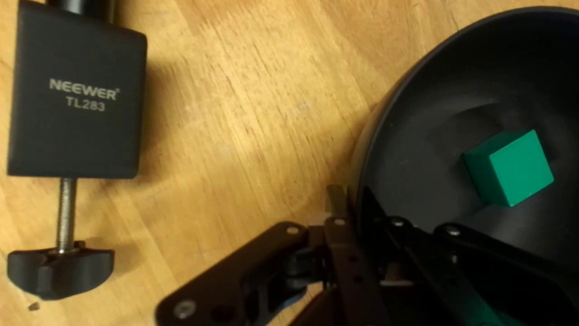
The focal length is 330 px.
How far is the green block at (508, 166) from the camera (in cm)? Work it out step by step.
Actual size ≈ 3.8 cm
Edge pixels: (494, 135), (524, 199)
Apparent size = √((524 - 494)² + (199 - 135)²) = 71 px
Depth = focal length · actual size / apparent size = 330 · 3.8 / 71 = 17.7 cm
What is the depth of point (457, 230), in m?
0.12
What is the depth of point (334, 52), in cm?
20.5
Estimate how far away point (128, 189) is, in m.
0.19
